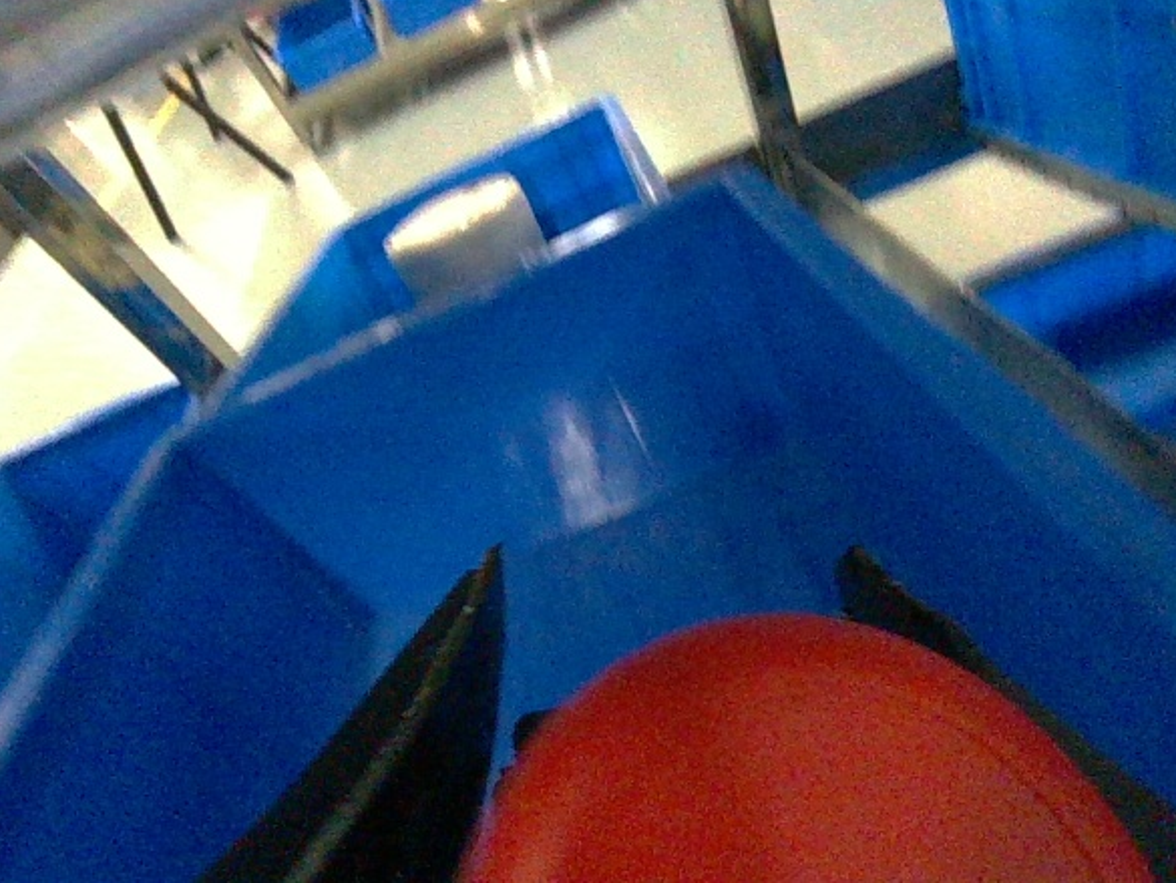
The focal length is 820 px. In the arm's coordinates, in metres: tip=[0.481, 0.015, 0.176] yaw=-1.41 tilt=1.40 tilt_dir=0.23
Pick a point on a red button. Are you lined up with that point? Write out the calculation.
Red button: pixel (817, 761)
Where the gripper would land if it went straight down: below the image
Gap right in the image ≈ 0.016 m
Gap up in the image ≈ -0.032 m, after correcting for the viewing angle (in raw pixels, the point is above the landing spot)
Image right, in the arm's axes = (cos(yaw), sin(yaw)) = (cos(-1.41), sin(-1.41)) = (0.160, -0.987)
Image up, in the arm's axes = (-sin(yaw), cos(yaw)) = (0.987, 0.160)
Move = gap right * image right + gap up * image up = 0.016 * (0.160, -0.987) + (-0.032) * (0.987, 0.160) = (-0.029, -0.021) m
Target = tip + move = (0.481, 0.015) + (-0.029, -0.021) = (0.452, -0.006) m
Length of the move = sqrt((-0.029)^2 + (-0.021)^2) = 0.036 m
Lined up (within 0.02 m)? 0.036 >= 0.02, so no
